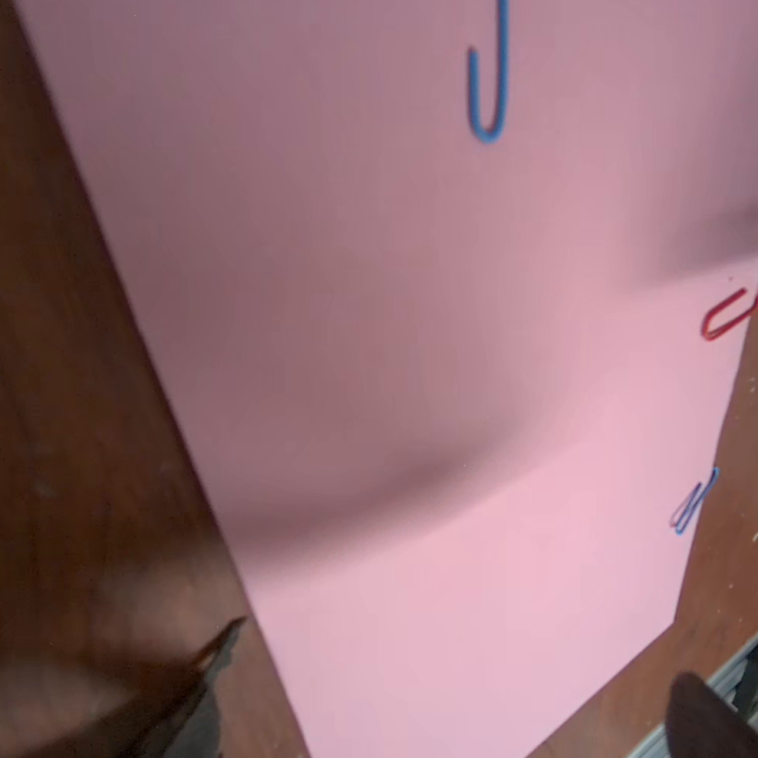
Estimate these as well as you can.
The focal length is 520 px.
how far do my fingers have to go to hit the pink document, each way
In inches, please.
Left 0.2 inches, up 2.4 inches, forward 0.9 inches
